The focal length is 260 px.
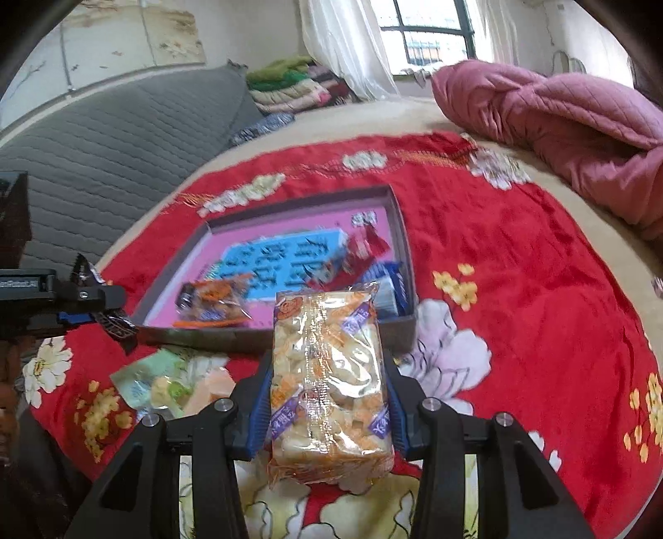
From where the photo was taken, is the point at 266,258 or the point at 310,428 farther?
the point at 266,258

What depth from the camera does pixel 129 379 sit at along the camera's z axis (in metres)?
0.167

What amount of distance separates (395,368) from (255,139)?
4.052 feet

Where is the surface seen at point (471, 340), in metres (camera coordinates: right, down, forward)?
(0.104, 0.036, 0.162)

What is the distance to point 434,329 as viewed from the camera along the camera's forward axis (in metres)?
0.180

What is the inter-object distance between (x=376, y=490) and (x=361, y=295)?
10.7 centimetres

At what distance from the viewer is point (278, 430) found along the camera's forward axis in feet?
0.267

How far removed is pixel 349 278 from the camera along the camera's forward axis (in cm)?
16.3

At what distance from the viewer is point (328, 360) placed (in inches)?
3.81

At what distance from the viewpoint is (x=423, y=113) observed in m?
0.840

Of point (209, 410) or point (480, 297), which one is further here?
point (480, 297)

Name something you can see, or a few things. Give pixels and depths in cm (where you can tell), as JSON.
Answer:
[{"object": "red flowered cloth", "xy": [518, 290], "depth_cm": 18.3}, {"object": "pink quilt", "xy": [560, 120]}, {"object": "grey headboard", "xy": [104, 137]}]

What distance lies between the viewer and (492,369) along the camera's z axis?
139 millimetres

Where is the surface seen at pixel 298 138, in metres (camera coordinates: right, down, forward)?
(-0.105, -0.535, 0.782)

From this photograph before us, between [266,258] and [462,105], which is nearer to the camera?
[266,258]

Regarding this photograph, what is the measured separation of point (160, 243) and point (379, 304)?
1.490 feet

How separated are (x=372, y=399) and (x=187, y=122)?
1.295 metres

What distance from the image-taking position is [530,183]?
319 millimetres
